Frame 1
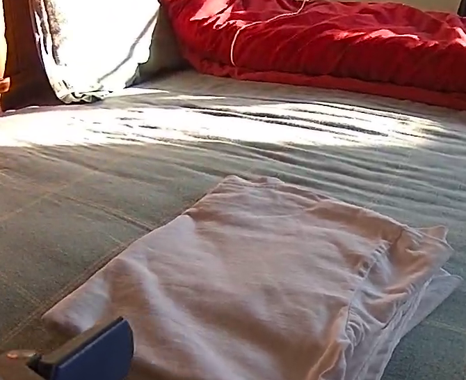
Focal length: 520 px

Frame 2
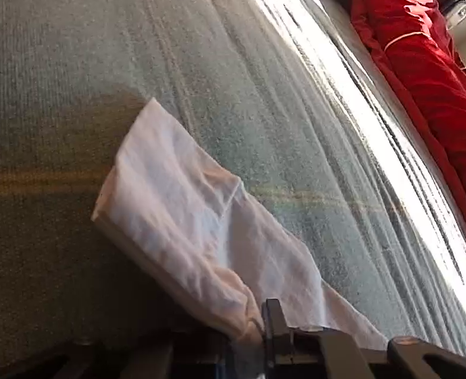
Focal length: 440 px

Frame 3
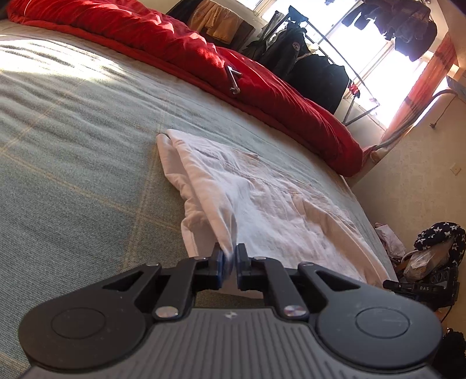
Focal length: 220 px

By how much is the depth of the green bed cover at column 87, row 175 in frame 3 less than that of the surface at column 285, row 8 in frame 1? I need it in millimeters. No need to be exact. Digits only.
1210
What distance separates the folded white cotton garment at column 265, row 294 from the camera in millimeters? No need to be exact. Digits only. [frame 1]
368
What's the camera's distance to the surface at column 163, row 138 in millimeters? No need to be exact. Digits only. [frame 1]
774
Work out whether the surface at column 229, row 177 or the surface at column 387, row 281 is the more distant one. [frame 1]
surface at column 229, row 177
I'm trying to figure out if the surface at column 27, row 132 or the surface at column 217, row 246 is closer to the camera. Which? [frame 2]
surface at column 27, row 132
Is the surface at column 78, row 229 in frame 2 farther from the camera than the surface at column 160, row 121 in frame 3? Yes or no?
no
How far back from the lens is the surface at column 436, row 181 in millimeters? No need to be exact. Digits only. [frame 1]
591
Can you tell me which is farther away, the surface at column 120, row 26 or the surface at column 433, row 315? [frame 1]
surface at column 120, row 26
